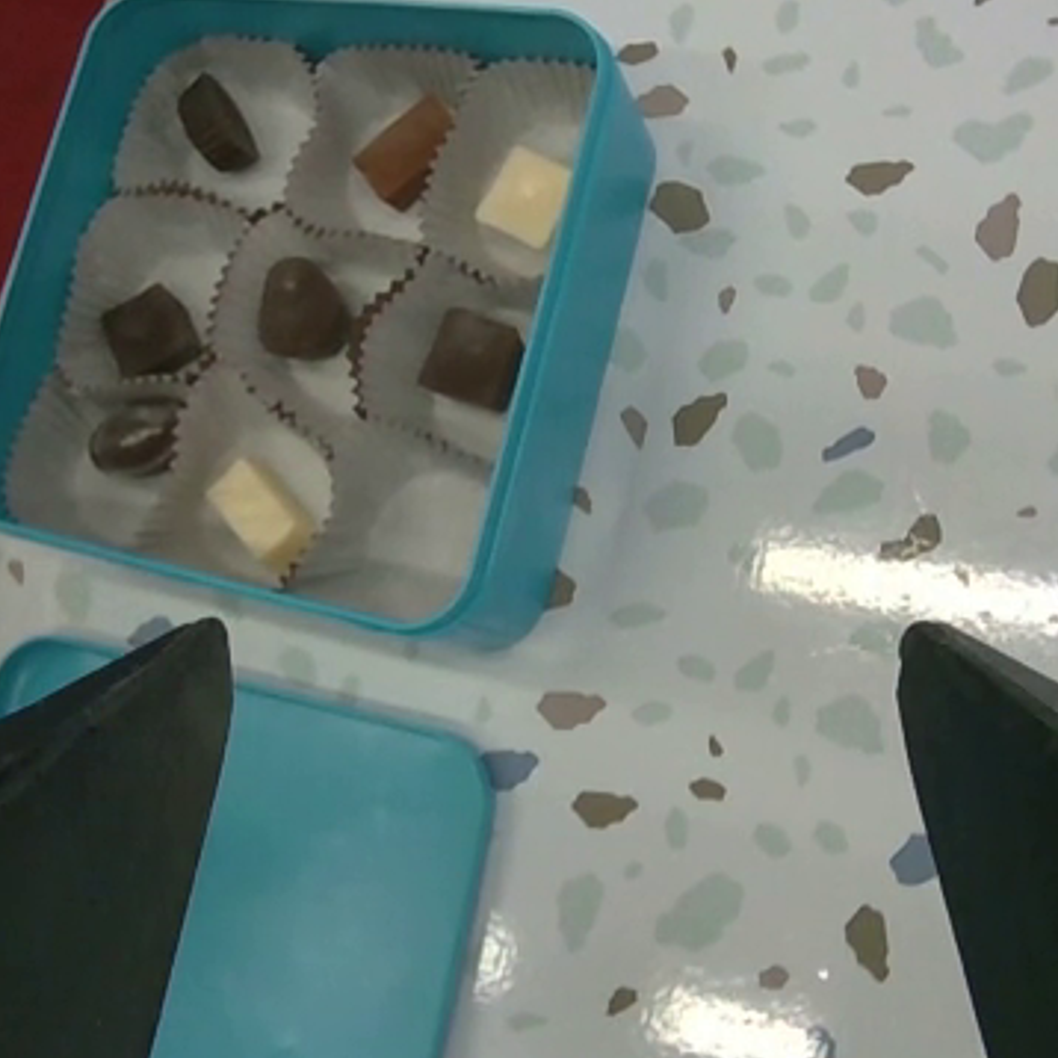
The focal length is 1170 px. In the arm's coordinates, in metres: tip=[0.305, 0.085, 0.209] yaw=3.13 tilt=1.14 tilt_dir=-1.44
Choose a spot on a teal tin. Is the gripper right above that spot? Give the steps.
Teal tin: at (500, 598)
Where the gripper would land: (770, 735)
Offset right in the picture ≈ -0.067 m
Offset up in the picture ≈ 0.036 m
Picture right, in the arm's axes = (cos(yaw), sin(yaw)) = (cos(3.13), sin(3.13)) = (-1.000, 0.012)
Picture up, in the arm's axes = (-sin(yaw), cos(yaw)) = (-0.012, -1.000)
Move = offset right * picture right + offset up * picture up = -0.067 * (-1.000, 0.012) + 0.036 * (-0.012, -1.000) = (0.067, -0.037) m
Goal = tip + move = (0.305, 0.085) + (0.067, -0.037) = (0.372, 0.048) m
Length of the move = sqrt(0.067^2 + (-0.037)^2) = 0.077 m
Lined up (within 0.02 m)? 0.077 >= 0.02, so no
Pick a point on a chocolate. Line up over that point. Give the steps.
Chocolate: at (474, 359)
Where the gripper would land: (770, 735)
Offset right in the picture ≈ -0.084 m
Offset up in the picture ≈ 0.115 m
Picture right, in the arm's axes = (cos(yaw), sin(yaw)) = (cos(3.13), sin(3.13)) = (-1.000, 0.012)
Picture up, in the arm's axes = (-sin(yaw), cos(yaw)) = (-0.012, -1.000)
Move = offset right * picture right + offset up * picture up = -0.084 * (-1.000, 0.012) + 0.115 * (-0.012, -1.000) = (0.083, -0.116) m
Goal = tip + move = (0.305, 0.085) + (0.083, -0.116) = (0.388, -0.031) m
Length of the move = sqrt(0.083^2 + (-0.116)^2) = 0.143 m
Already lined up (within 0.02 m)? 0.143 >= 0.02, so no
